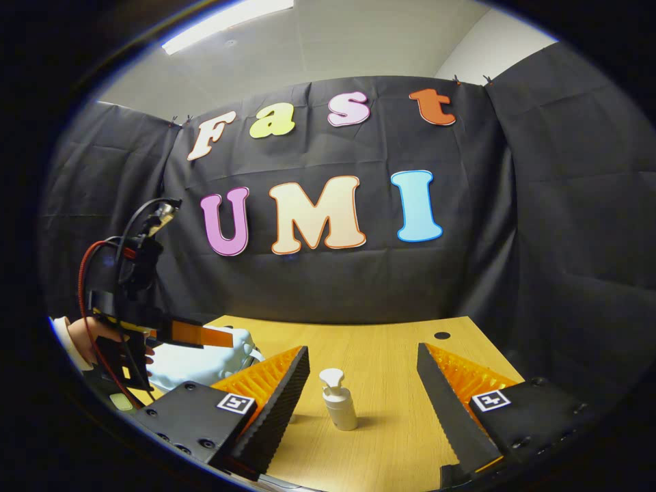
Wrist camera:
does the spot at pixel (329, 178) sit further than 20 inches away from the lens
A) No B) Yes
B
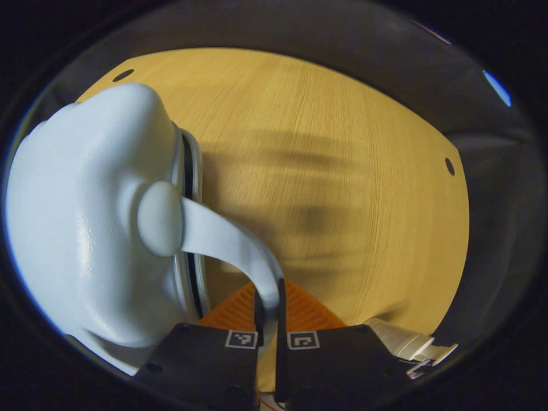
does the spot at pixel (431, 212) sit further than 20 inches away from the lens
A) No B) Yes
A
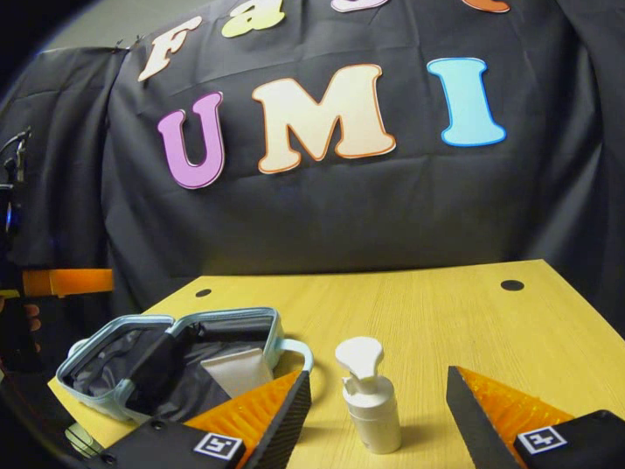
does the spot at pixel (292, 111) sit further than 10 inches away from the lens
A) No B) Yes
B
